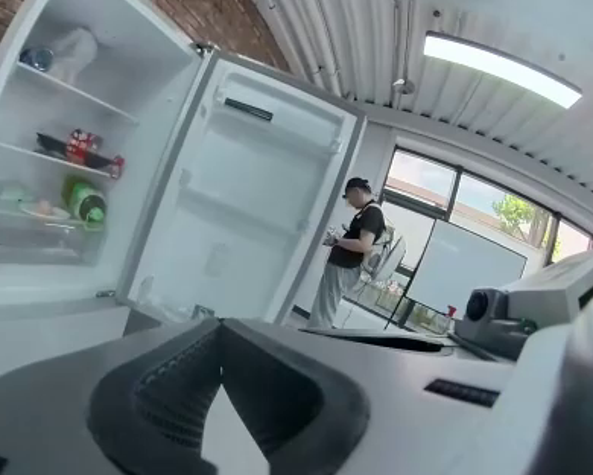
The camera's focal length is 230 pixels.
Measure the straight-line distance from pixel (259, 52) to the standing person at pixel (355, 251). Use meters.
1.776 m
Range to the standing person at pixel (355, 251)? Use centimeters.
190.7 cm
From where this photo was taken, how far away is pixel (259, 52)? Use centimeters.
149.1 cm
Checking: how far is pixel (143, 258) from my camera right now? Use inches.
21.1 in
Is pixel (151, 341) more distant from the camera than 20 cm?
No
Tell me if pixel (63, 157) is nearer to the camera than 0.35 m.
No
